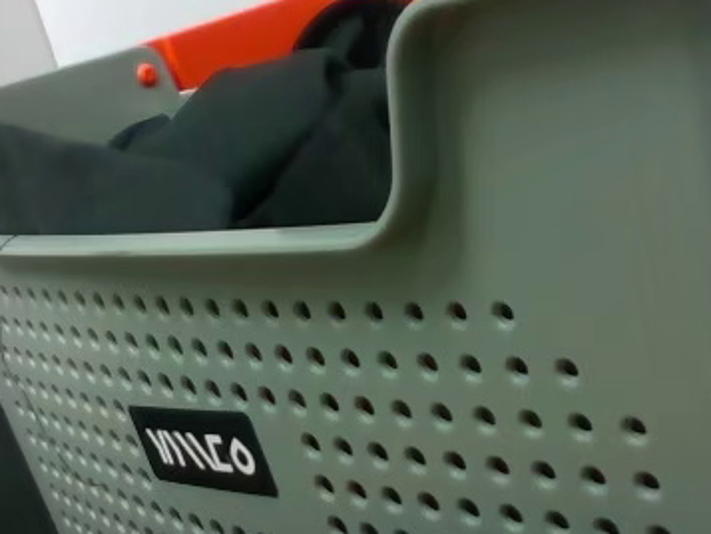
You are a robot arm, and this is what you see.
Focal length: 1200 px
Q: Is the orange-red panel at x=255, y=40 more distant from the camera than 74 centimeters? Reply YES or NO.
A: NO
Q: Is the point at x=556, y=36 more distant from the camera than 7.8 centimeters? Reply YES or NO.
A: YES
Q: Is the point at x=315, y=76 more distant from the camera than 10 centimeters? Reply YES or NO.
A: YES
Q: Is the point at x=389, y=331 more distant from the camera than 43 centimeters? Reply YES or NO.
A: NO
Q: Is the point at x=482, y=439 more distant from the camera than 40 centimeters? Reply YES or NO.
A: NO
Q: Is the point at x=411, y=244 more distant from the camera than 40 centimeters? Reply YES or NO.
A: NO
